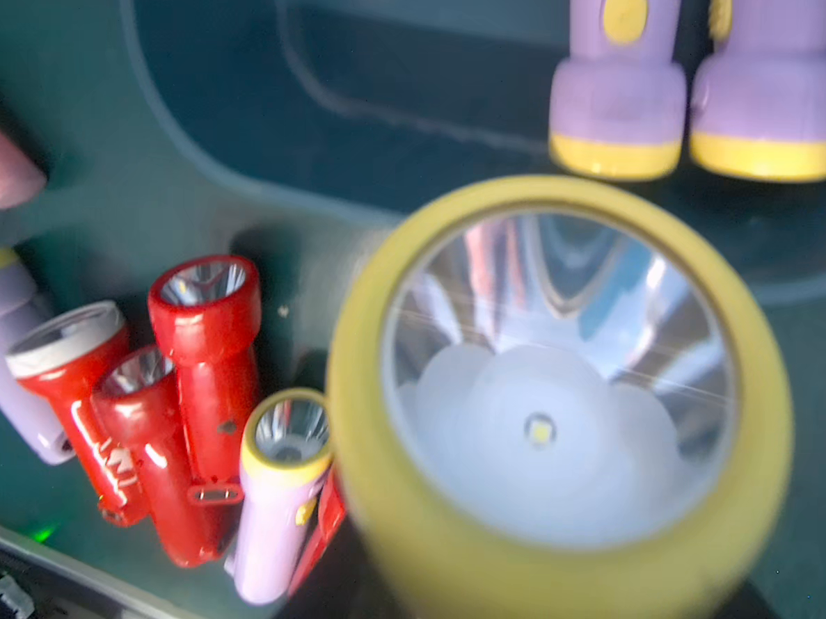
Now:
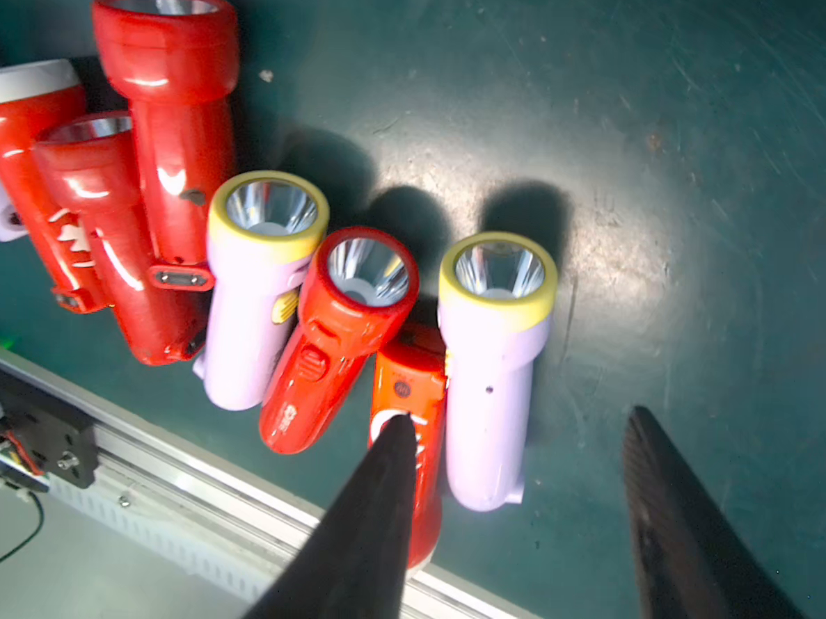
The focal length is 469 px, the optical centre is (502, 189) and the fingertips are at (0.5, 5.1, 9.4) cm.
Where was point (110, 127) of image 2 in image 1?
[154, 368]
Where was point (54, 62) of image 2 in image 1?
[104, 310]
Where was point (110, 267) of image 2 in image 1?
[152, 487]
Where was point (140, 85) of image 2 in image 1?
[185, 352]
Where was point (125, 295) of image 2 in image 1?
[165, 509]
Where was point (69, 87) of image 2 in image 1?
[117, 332]
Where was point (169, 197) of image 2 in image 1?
[205, 429]
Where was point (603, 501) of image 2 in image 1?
out of view
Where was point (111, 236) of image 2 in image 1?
[154, 462]
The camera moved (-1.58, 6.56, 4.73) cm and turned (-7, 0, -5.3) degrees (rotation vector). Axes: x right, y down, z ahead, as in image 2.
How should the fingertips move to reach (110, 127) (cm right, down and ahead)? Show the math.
In image 1: (154, 368)
Lens distortion: small, but non-square pixels can throw off triangulation
Estimated depth: about 21.1 cm
Right of the camera: about -17.7 cm
Down from the camera: about -2.6 cm
From the fingertips = (right, down, depth) - fingertips = (-17.7, -2.6, 21.1) - (0.5, 5.1, 9.4) = (-18.2, -7.7, 11.7) cm
Between the fingers? no
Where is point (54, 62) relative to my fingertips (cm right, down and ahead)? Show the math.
In image 1: (104, 310)
Lens distortion: small, but non-square pixels can throw off triangulation
Estimated depth: about 21.3 cm
Right of the camera: about -20.5 cm
Down from the camera: about -5.3 cm
From the fingertips = (right, down, depth) - fingertips = (-20.5, -5.3, 21.3) - (0.5, 5.1, 9.4) = (-21.0, -10.4, 11.9) cm
Between the fingers? no
